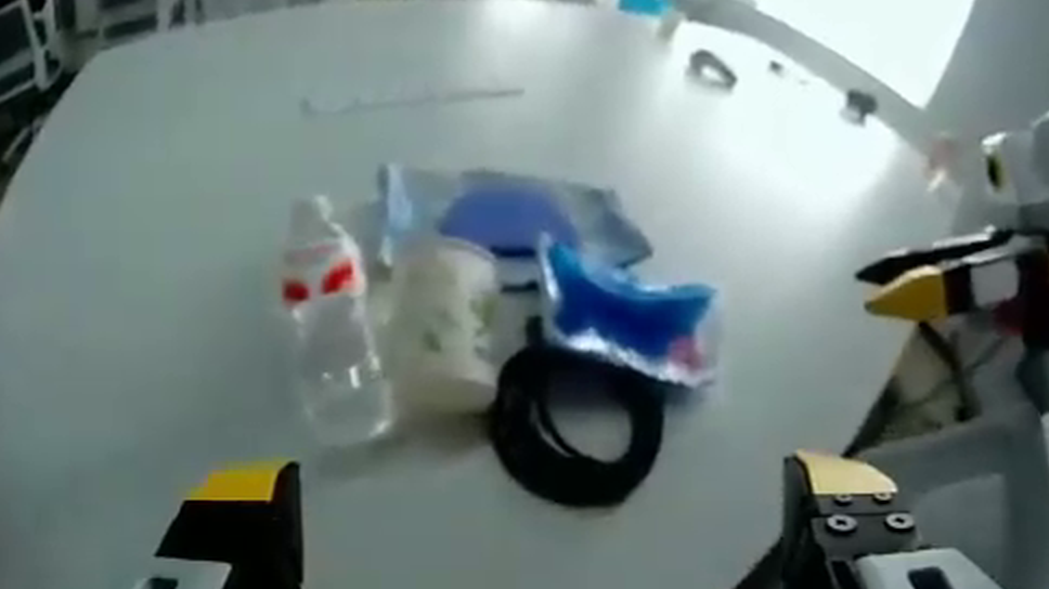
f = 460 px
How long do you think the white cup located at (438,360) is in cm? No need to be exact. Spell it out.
nine centimetres

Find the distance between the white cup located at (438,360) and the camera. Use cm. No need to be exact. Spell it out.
twenty-two centimetres

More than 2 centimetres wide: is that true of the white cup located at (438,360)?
yes

